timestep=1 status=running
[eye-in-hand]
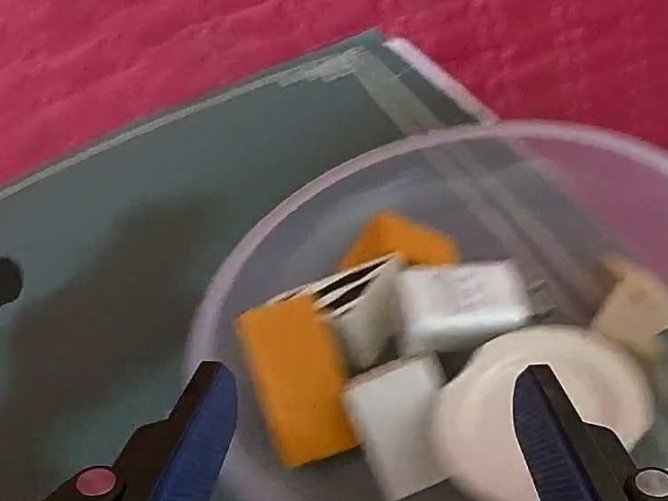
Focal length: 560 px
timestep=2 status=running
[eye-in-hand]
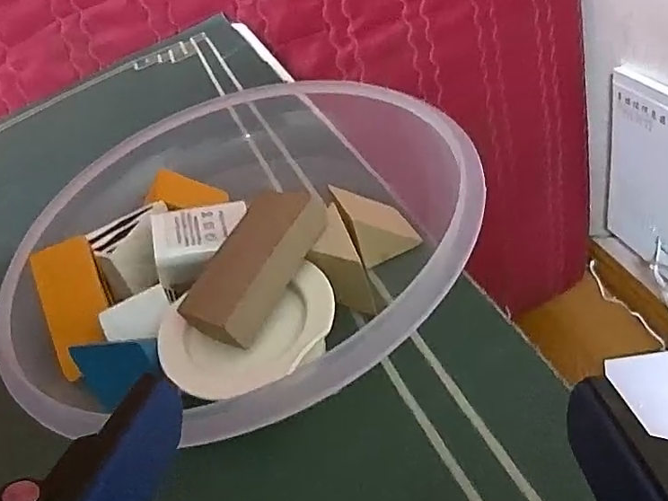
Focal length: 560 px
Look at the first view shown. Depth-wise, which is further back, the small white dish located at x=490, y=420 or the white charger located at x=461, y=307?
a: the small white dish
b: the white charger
b: the white charger
